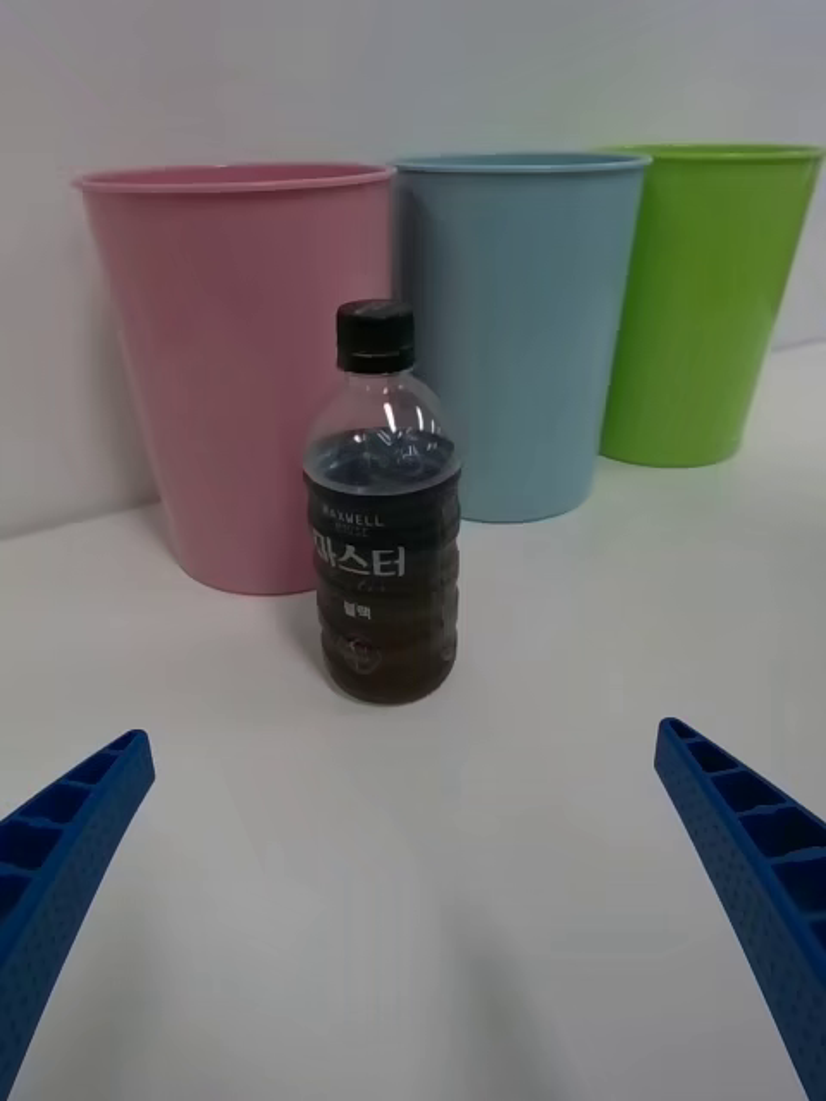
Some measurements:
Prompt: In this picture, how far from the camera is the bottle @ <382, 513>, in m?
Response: It's 0.270 m away.

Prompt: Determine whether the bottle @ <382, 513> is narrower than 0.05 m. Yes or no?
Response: no

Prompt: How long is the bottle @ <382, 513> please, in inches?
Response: Probably 7.2 in.

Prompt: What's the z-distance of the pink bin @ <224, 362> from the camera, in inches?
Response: Around 13.0 in.

